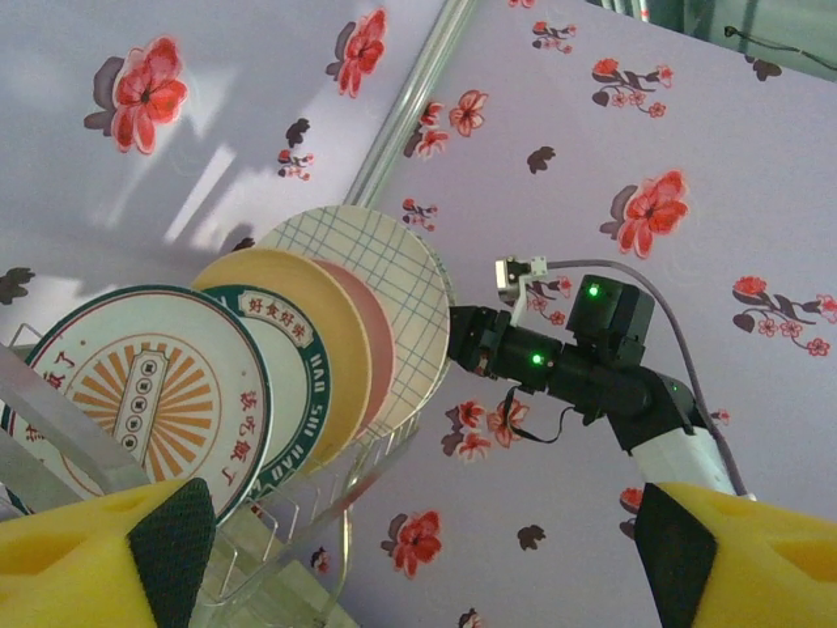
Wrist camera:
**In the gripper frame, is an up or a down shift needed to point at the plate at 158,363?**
Move down.

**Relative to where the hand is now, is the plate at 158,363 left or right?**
Left for the plate at 158,363.

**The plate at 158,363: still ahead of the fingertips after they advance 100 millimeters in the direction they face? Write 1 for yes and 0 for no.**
1

